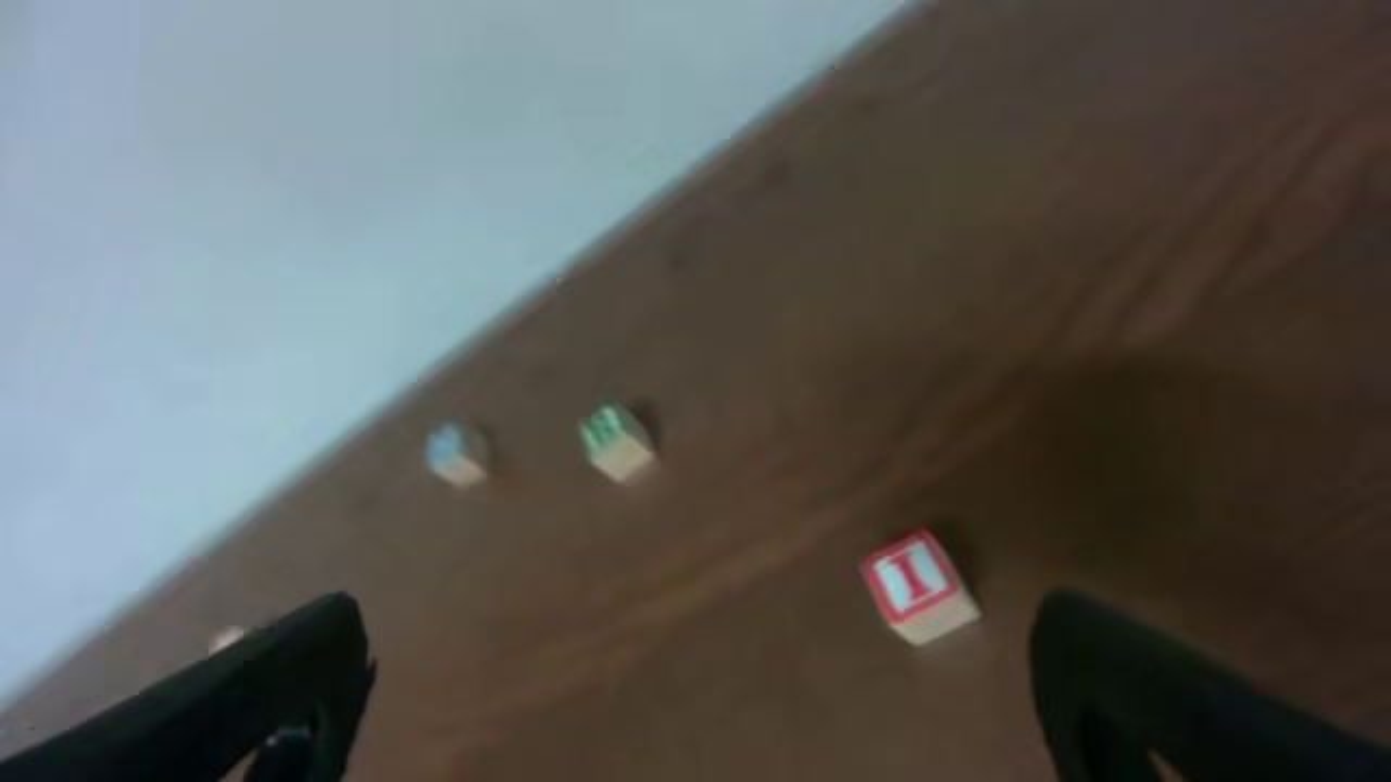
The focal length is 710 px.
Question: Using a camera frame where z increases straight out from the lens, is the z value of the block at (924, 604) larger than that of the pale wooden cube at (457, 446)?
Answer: no

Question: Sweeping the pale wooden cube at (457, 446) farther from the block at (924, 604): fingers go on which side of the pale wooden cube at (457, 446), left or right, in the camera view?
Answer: right

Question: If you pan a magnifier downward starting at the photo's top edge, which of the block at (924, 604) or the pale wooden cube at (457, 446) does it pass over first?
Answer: the pale wooden cube

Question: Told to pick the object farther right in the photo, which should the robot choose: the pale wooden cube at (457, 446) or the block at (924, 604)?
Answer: the block

